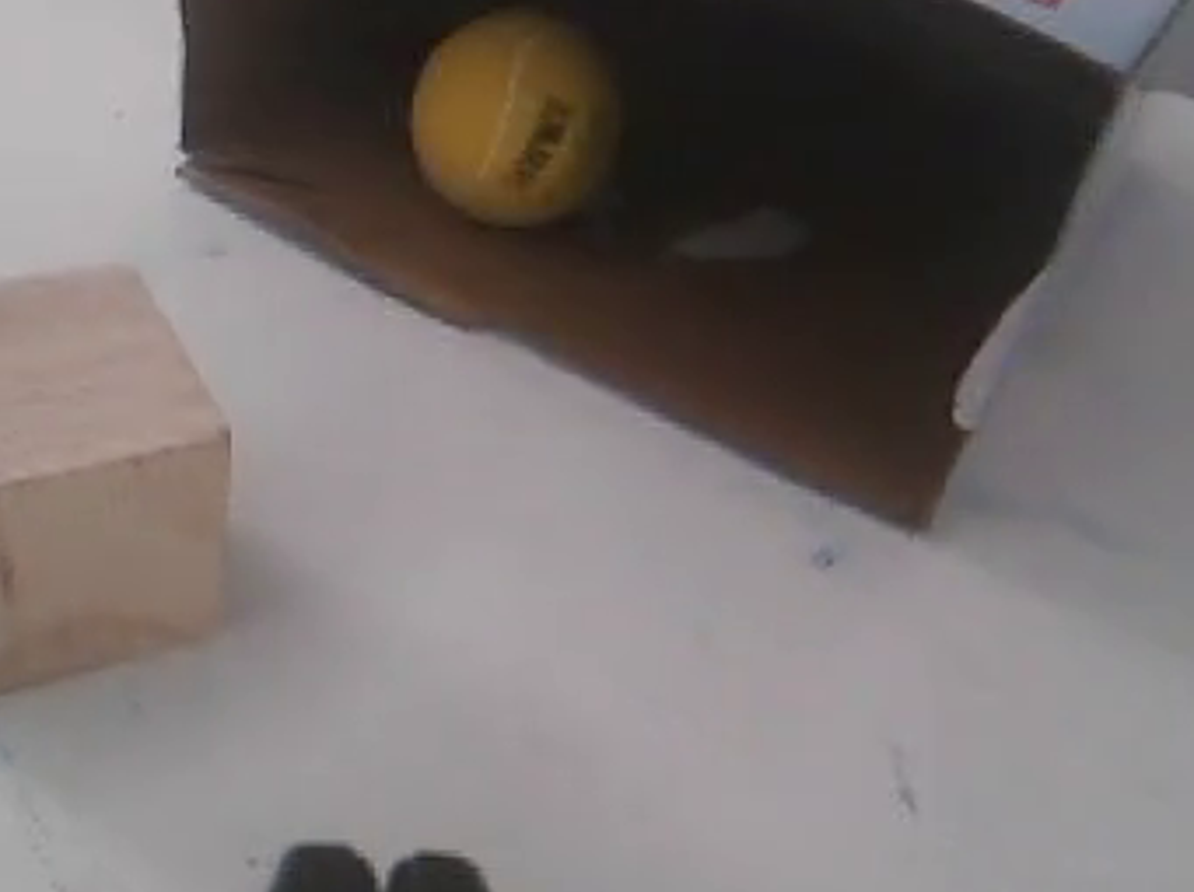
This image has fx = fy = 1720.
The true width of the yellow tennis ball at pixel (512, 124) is 2.2 inches.
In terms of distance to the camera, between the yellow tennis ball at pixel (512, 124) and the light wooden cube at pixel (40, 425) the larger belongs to the yellow tennis ball.
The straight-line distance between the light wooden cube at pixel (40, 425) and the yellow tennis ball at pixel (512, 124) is 7.6 inches.
